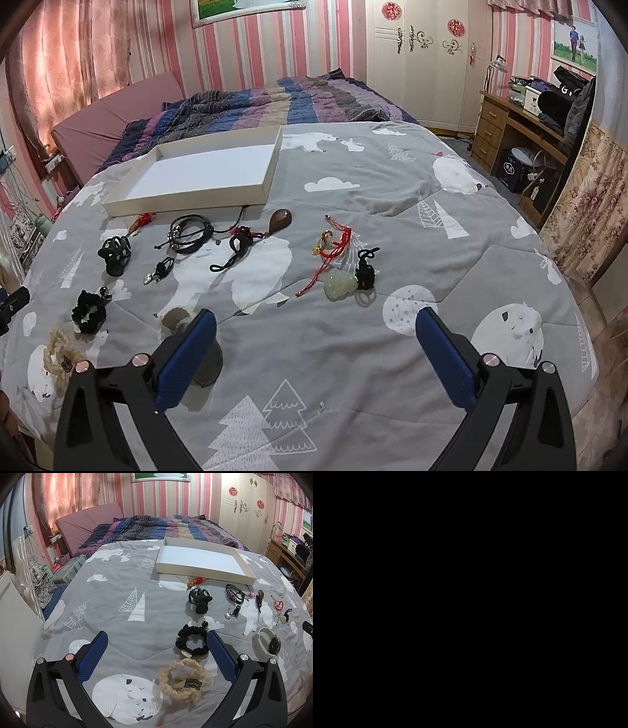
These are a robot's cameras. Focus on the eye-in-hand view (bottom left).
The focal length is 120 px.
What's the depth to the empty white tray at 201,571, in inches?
The empty white tray at 201,571 lies at roughly 12.4 inches from the camera.
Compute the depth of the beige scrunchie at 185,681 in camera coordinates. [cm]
The camera sees the beige scrunchie at 185,681 at a depth of 14.7 centimeters.
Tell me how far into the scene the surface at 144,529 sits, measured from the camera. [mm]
Measured from the camera, the surface at 144,529 is 1448 millimeters away.
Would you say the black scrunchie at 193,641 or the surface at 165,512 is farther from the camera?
Comparing the black scrunchie at 193,641 with the surface at 165,512, the object at greater depth is the surface at 165,512.
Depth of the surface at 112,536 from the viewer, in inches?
Seen from the camera, the surface at 112,536 lies at a depth of 53.4 inches.
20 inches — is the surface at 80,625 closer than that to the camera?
yes
